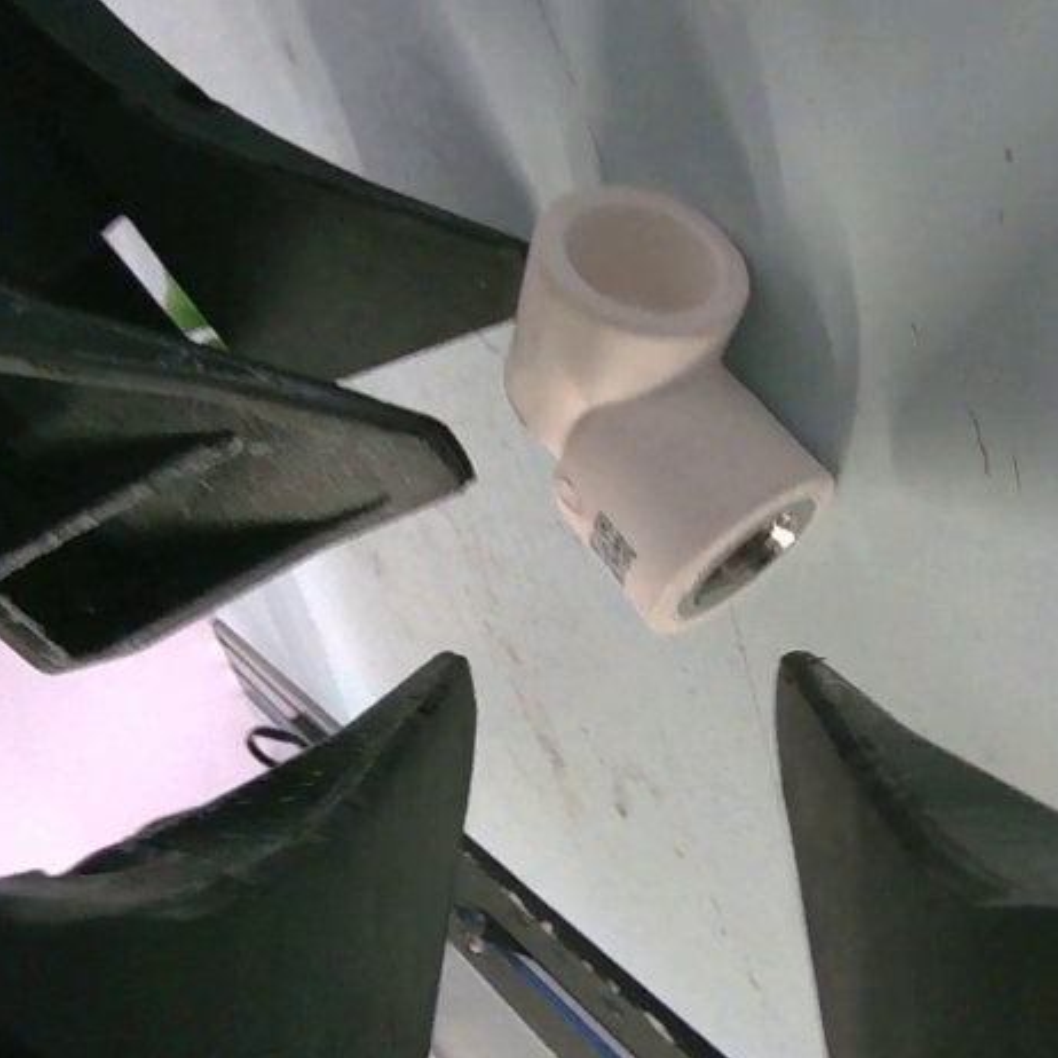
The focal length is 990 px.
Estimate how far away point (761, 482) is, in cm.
14.5
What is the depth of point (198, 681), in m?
0.852
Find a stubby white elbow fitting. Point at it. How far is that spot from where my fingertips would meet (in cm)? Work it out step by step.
Where the fingertips would meet: at (621, 667), depth ≈ 14.9 cm
Stubby white elbow fitting: at (695, 488), depth ≈ 14.5 cm
Forward = object depth - fingertip depth = 14.5 - 14.9 = -0.4 cm
Right of the fingertips ≈ 1.1 cm
Down from the fingertips ≈ -2.7 cm
Distance = √(forward² + right² + down²) = √((-0.4)² + 1.1² + (-2.7)²) = 2.9 cm
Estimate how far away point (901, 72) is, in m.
0.122
